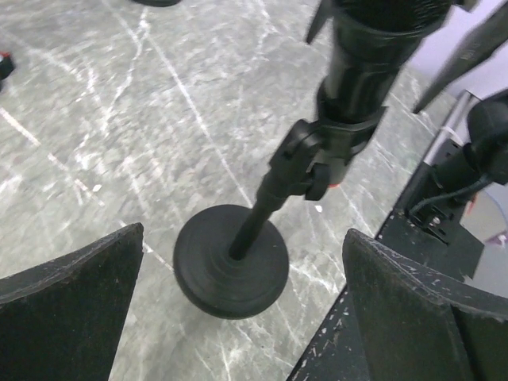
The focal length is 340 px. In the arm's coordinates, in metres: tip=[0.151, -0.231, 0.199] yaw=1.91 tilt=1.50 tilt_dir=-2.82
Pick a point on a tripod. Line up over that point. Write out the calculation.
Tripod: at (230, 253)
Where the gripper would land: (185, 331)
Gap right in the picture ≈ 0.030 m
Gap up in the picture ≈ 0.068 m
Picture right, in the arm's axes = (cos(yaw), sin(yaw)) = (cos(1.91), sin(1.91)) = (-0.333, 0.943)
Picture up, in the arm's axes = (-sin(yaw), cos(yaw)) = (-0.943, -0.333)
Move = gap right × picture right + gap up × picture up = 0.030 × (-0.333, 0.943) + 0.068 × (-0.943, -0.333) = (-0.074, 0.006) m
Target = tip + move = (0.151, -0.231) + (-0.074, 0.006) = (0.077, -0.225) m
Distance to move = √((-0.074)² + 0.006²) = 0.074 m
Lined up before the move (within 0.02 m)? 0.074 ≥ 0.02, so no
